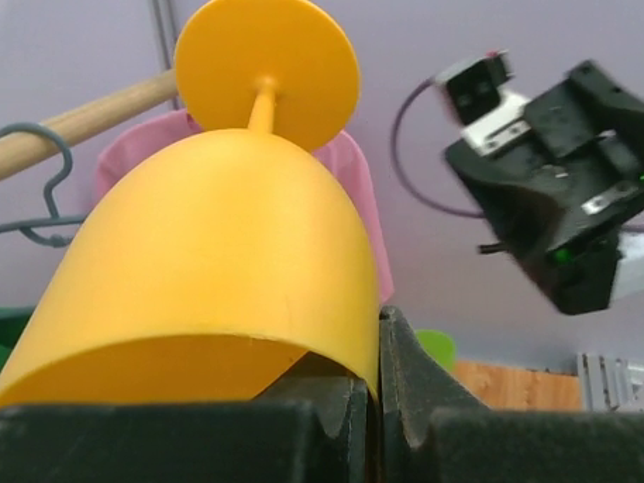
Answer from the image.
Query: I'd like the distance from the camera to point (384, 151).
Result: ~0.897 m
Query: how about point (540, 155), is it farther than 0.66 m from the camera
Result: no
Query: Could you work out the distance between point (151, 218) and point (540, 155)?
Result: ~0.342 m
Query: What is the direct line distance between point (76, 200) and point (609, 88)?
Result: ~0.702 m
Query: Judging by depth only, is point (609, 88) nearer to the viewer than point (38, 176)?
Result: yes
Query: Point (384, 151) from point (360, 359), distance?
Result: ~0.822 m
Query: Guess how far point (151, 218) is from the lens.
Result: ~0.107 m
Query: Find the depth of point (76, 200).
Result: ~0.804 m
